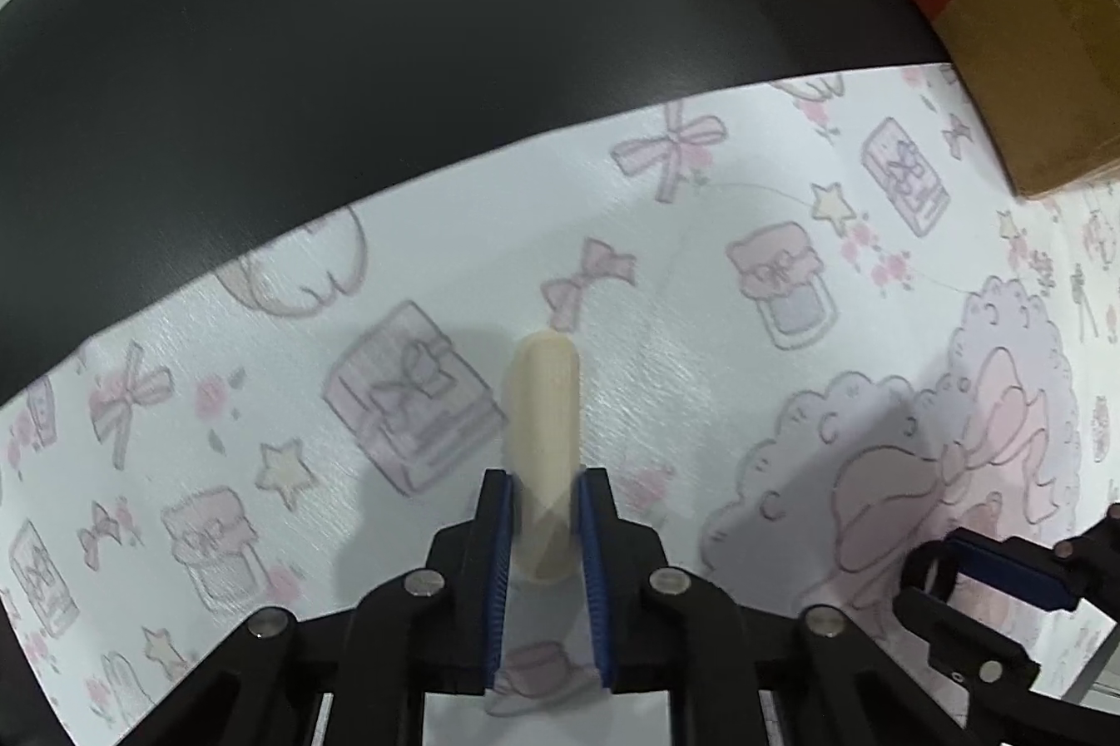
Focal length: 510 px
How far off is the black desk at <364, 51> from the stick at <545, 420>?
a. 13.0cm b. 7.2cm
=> a. 13.0cm
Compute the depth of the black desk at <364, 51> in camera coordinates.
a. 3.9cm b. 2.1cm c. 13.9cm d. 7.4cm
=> c. 13.9cm
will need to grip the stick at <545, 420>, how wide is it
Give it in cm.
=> 1.9cm
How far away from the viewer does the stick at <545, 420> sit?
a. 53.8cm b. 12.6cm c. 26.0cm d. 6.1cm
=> b. 12.6cm
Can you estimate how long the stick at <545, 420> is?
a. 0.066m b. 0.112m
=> a. 0.066m
